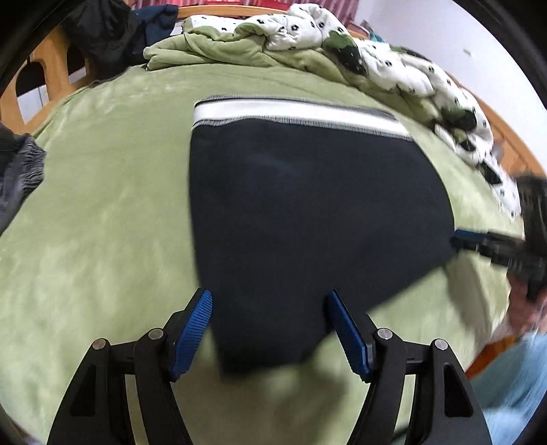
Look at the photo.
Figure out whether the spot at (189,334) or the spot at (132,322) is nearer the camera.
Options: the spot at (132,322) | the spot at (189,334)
the spot at (189,334)
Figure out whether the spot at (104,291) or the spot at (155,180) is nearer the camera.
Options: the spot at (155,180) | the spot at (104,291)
the spot at (104,291)
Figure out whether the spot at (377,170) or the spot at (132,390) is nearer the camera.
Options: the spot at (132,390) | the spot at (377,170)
the spot at (132,390)
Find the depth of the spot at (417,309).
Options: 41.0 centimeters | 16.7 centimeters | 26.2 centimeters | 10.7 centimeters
16.7 centimeters
